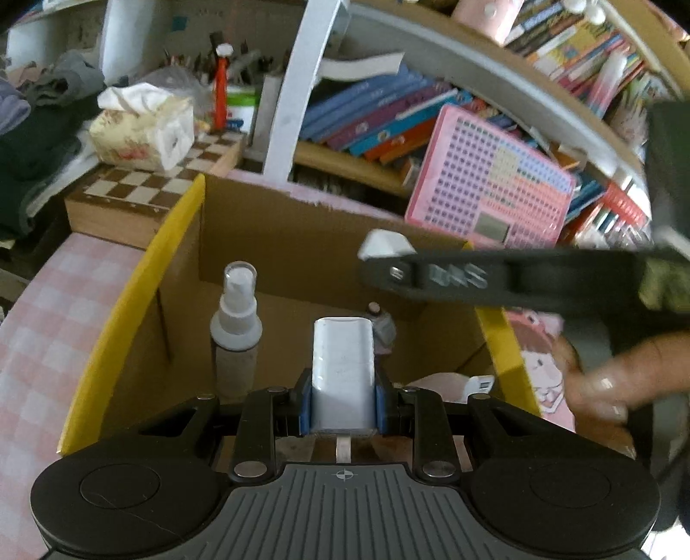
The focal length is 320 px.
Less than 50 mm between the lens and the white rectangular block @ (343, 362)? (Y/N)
N.
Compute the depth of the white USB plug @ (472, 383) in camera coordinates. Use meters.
Roughly 0.157 m.
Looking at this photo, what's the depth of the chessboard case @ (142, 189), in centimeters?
Roughly 28.8 cm.
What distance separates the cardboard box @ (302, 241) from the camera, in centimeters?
Roughly 26.5 cm.
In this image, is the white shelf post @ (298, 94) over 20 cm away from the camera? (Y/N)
Y.
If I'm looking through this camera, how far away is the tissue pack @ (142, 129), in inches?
Roughly 10.6 in.
